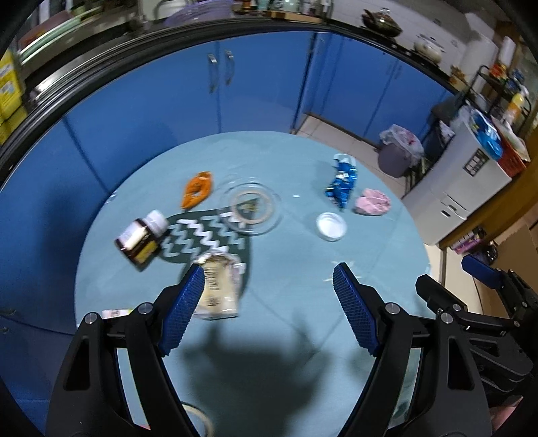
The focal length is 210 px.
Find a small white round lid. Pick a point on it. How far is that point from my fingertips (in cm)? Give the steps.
Where the fingertips would meet: pixel (266, 270), depth ≈ 13.1 cm
Small white round lid: pixel (331, 226), depth ≈ 27.7 cm
Forward = object depth − fingertip depth = 27.7 − 13.1 = 14.6 cm
Right of the fingertips ≈ 8.9 cm
Down from the fingertips ≈ -2.1 cm
Straight-line distance = √(forward² + right² + down²) = √(14.6² + 8.9² + (-2.1)²) = 17.2 cm
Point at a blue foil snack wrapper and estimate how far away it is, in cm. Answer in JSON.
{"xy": [343, 183], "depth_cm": 30.3}
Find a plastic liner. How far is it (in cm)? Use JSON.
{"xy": [412, 144], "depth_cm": 108.9}
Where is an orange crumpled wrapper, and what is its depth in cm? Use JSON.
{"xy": [197, 190], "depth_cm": 29.0}
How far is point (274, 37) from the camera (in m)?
0.511
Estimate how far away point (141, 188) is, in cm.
29.6
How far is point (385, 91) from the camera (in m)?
1.028
